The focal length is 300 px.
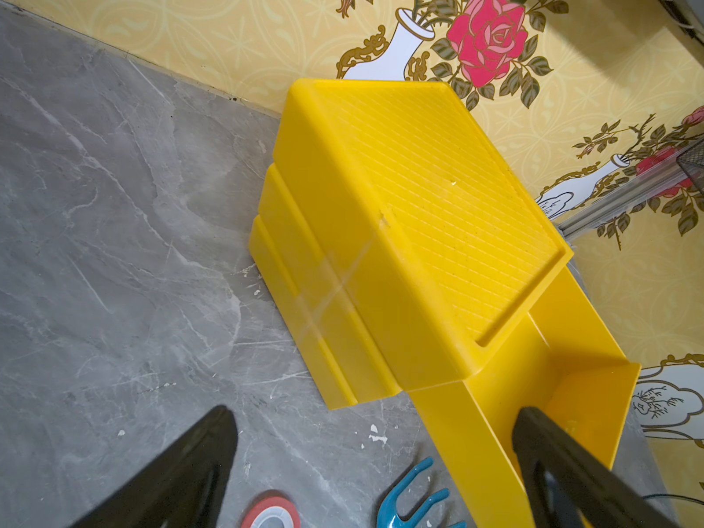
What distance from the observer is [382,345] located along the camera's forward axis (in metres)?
0.207

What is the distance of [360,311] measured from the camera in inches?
8.49

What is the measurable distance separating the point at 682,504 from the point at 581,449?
0.846 m

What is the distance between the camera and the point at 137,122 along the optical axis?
1.266 ft

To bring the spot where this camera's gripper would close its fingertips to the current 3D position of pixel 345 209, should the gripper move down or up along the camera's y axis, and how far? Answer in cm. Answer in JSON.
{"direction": "up", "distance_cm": 8.1}

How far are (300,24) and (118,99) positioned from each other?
0.253m

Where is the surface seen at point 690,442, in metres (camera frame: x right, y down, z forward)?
(0.664, 0.328, 0.541)

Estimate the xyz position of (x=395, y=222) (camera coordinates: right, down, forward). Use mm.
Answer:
(27, -23, 175)

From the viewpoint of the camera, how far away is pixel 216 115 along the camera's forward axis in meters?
0.443

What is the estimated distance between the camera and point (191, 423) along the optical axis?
0.931 ft

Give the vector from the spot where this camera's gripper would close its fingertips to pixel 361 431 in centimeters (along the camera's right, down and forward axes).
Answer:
(0.5, 13.0, 24.4)

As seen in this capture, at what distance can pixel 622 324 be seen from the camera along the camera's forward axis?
66.8cm

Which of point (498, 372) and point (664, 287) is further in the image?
point (664, 287)

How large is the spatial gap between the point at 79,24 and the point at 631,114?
901mm

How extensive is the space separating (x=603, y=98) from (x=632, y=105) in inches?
2.68

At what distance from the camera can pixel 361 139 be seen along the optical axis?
199mm

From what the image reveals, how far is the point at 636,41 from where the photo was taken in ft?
1.364

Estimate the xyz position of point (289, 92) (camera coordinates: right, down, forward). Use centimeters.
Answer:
(-4.0, -10.6, 19.5)

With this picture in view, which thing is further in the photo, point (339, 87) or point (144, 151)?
point (144, 151)

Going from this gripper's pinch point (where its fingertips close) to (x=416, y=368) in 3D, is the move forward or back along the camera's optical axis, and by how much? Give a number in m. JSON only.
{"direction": "forward", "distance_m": 0.089}

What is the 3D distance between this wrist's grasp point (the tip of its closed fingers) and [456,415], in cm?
10.5

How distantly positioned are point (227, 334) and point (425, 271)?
0.244m

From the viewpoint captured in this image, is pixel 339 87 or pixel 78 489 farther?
pixel 78 489

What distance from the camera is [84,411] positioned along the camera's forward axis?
0.260 m

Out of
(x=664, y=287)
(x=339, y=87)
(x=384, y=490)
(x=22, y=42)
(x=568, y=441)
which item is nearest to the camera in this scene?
(x=568, y=441)

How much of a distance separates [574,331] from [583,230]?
66.8 centimetres

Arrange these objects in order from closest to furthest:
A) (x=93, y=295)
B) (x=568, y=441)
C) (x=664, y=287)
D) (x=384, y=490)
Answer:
(x=568, y=441) → (x=93, y=295) → (x=384, y=490) → (x=664, y=287)
